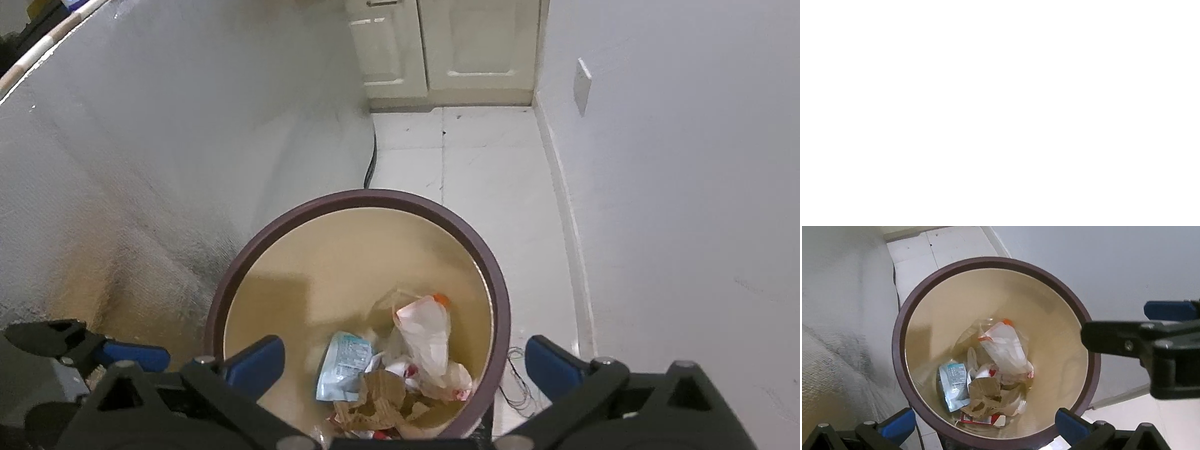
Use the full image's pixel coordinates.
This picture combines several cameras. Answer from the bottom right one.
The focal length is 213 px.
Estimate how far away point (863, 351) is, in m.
0.335
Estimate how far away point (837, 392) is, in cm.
20.7
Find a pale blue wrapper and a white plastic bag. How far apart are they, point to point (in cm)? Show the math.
Pale blue wrapper: at (953, 380), depth: about 39.8 cm
White plastic bag: at (1005, 349), depth: about 38.0 cm
Offset across the image: about 11.3 cm
Depth offset = 39.8 - 38.0 = 1.8 cm
Distance = sqrt(offset across the image^2 + depth offset^2) = sqrt(11.3^2 + 1.8^2) = 11.4 cm
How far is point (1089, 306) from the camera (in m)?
0.539
